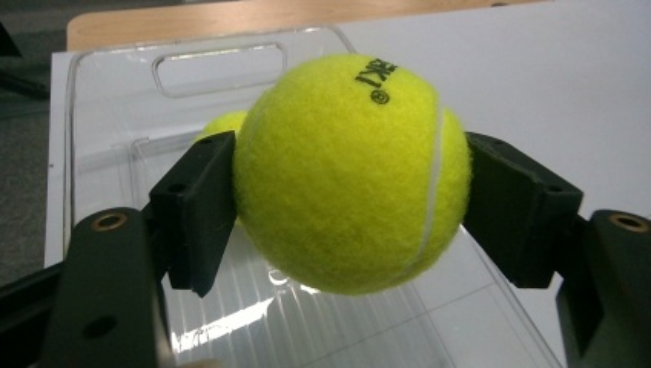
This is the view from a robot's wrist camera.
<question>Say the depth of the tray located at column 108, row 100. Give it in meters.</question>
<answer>Maybe 0.219 meters.</answer>
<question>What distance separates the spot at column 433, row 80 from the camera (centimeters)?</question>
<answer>The camera is 32.7 centimeters from the spot at column 433, row 80.</answer>
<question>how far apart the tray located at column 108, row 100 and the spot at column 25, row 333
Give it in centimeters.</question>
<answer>The distance is about 19.7 centimeters.</answer>
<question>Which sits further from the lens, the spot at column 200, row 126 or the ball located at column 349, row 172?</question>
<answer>The spot at column 200, row 126 lies farther out.</answer>
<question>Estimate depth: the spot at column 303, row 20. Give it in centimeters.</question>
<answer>I'd say 40.3 centimeters.</answer>
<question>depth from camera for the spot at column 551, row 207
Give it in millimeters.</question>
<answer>I'd say 75 millimeters.</answer>
